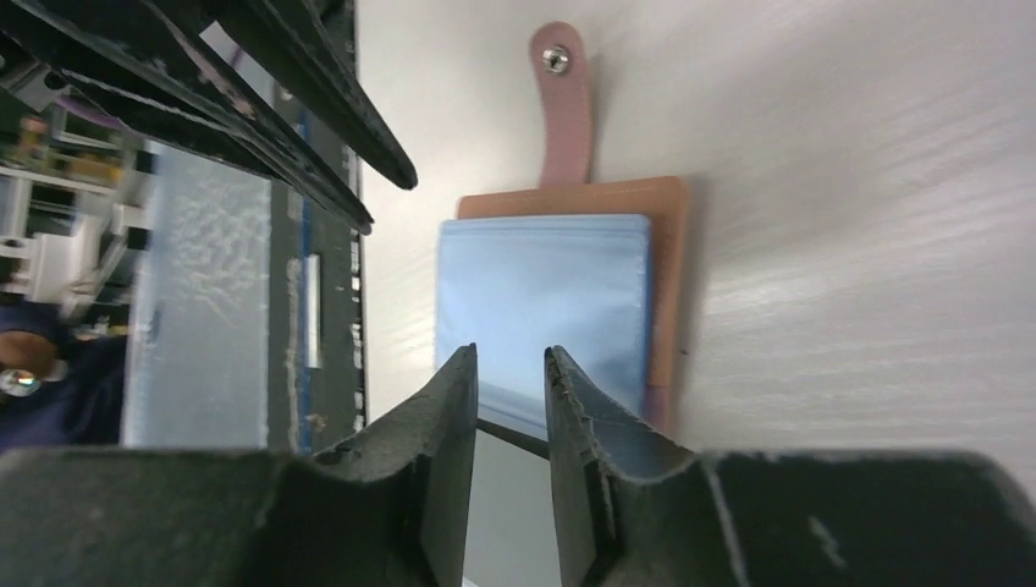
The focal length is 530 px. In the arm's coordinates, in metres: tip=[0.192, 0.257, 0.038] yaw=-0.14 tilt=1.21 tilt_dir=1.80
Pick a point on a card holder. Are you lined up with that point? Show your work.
Card holder: pixel (545, 275)
Where the gripper would land if lowered straight down: (580, 359)
Gap right in the picture: about -0.006 m
Gap up in the picture: about 0.027 m
Picture right, in the arm's axes = (cos(yaw), sin(yaw)) = (cos(-0.14), sin(-0.14)) = (0.990, -0.140)
Picture up, in the arm's axes = (-sin(yaw), cos(yaw)) = (0.140, 0.990)
Move = gap right * picture right + gap up * picture up = -0.006 * (0.990, -0.140) + 0.027 * (0.140, 0.990) = (-0.002, 0.028) m
New position = tip + move = (0.192, 0.257) + (-0.002, 0.028) = (0.190, 0.285) m
Distance to move = sqrt((-0.002)^2 + 0.028^2) = 0.028 m
Lined up (within 0.02 m)? 0.028 >= 0.02, so no
